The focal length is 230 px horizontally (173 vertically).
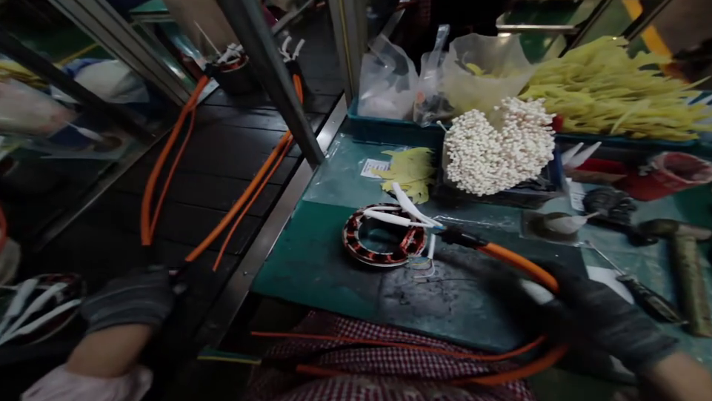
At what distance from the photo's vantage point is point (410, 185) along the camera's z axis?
17.98 inches

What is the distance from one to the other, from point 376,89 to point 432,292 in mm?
531

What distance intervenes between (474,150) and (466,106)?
145mm

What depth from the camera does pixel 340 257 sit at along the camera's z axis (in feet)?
1.302

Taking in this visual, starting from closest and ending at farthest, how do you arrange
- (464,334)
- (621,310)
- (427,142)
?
1. (621,310)
2. (464,334)
3. (427,142)

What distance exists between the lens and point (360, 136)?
0.527 m

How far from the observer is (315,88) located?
0.698m

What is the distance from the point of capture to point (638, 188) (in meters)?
0.411

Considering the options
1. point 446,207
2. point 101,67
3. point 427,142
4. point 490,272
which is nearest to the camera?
point 490,272

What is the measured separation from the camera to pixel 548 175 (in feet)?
1.359

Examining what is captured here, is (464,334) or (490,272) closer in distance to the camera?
(464,334)

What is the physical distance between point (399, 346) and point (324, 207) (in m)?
0.344

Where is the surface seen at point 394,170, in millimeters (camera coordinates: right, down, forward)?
(79, -83, 486)

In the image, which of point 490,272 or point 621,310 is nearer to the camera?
point 621,310

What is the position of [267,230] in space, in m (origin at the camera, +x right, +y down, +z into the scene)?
(-0.170, 0.076, 0.439)

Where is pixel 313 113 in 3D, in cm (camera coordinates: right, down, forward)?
(-11.2, -30.2, 62.3)

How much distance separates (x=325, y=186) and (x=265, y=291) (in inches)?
10.82

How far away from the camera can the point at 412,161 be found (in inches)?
19.33

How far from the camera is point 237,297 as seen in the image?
0.375 metres

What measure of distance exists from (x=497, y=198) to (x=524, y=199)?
0.129 ft

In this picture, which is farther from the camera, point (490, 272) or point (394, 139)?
point (394, 139)

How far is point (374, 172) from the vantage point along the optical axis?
0.492 m

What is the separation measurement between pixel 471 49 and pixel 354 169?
35.4 cm
